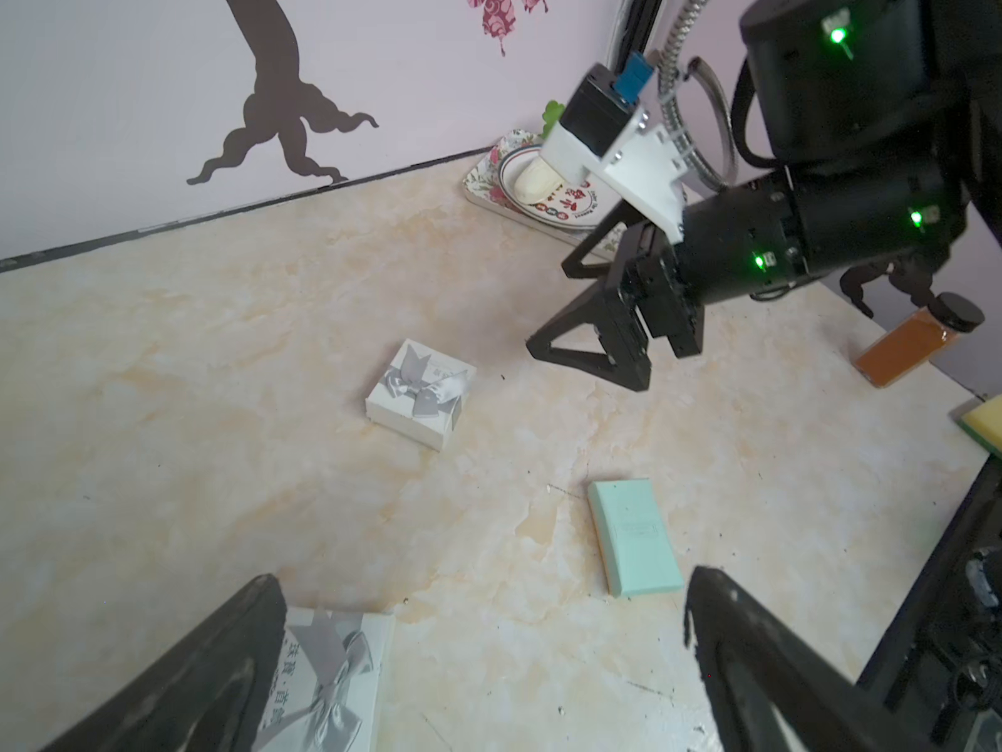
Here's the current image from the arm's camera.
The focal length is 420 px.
**Question:** I want a half-size crop that excludes the lid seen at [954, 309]. Which half do I discard, right or left?
**Answer:** right

**Question:** Sliding the lid straight sideways out of the frame, which way is the shorter trip, left or right?
**Answer:** right

